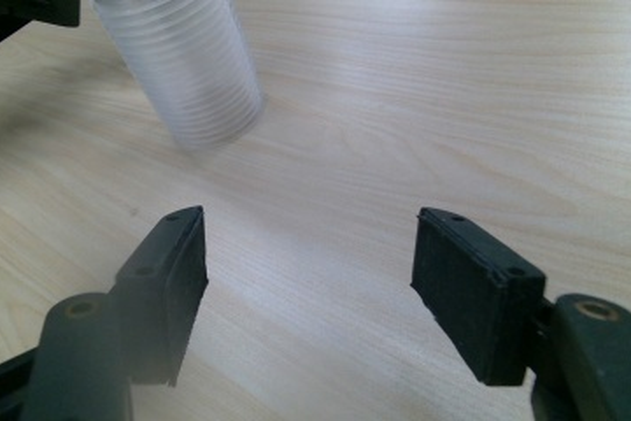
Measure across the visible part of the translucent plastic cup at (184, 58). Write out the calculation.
Physical size ≈ 6.6 cm
Endpoints: (139, 81), (241, 30)
Apparent size = √((241 - 139)² + (81 - 30)²) = 114 px
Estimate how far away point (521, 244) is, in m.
0.157
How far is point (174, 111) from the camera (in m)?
0.231
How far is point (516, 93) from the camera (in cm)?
20.7
